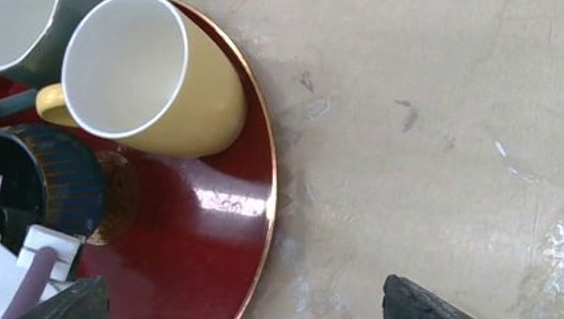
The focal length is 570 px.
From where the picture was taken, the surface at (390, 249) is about 33.9 cm away.
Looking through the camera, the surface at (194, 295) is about 37.6 cm away.
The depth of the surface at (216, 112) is 33.2 cm.
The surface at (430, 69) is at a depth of 35.2 cm.
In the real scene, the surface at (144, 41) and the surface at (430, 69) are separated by 16.8 cm, point to point.
